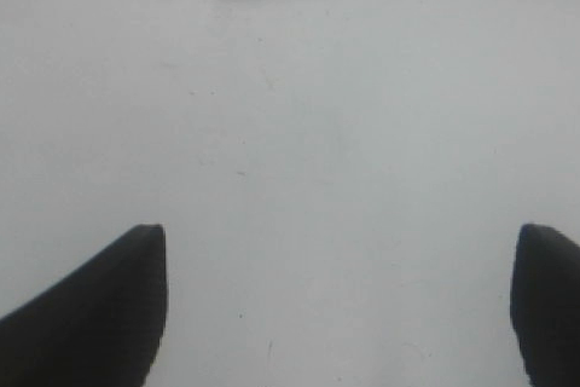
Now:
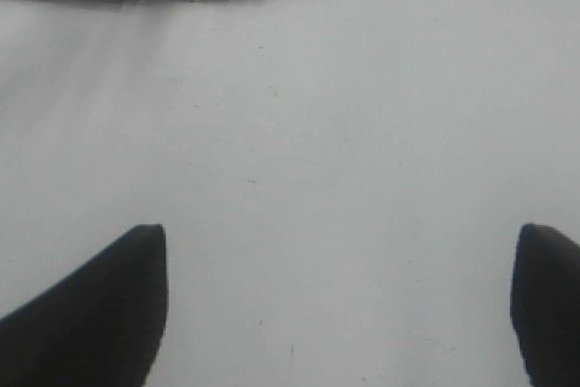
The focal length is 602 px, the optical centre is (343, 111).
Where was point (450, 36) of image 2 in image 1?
[449, 44]
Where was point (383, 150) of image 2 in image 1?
[375, 152]
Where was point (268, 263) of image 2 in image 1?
[253, 255]
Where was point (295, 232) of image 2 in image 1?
[282, 227]
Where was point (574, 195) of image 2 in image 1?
[560, 210]
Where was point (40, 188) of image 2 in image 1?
[28, 163]
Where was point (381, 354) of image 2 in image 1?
[359, 355]
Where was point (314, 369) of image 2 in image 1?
[292, 365]
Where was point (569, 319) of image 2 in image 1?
on the gripper
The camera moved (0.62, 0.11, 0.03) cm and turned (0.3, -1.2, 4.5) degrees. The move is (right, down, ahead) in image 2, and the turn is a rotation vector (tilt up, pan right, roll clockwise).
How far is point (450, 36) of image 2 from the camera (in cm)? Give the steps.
Same point in image 1: (449, 44)
Lens distortion: small
With the camera's turn undone = (449, 44) rotated by (-0.3, 1.2, -4.5) degrees = (456, 38)
Disparity in x = 456 - 450 = 6 px, too small to triangulate
Depth ≈ 52.0 cm
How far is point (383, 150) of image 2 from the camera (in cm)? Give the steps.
Same point in image 1: (375, 152)
Lens distortion: small
With the camera's turn undone = (375, 152) rotated by (-0.3, 1.2, -4.5) degrees = (391, 152)
Disparity in x = 391 - 383 = 8 px, too small to triangulate
Depth ≈ 43.8 cm
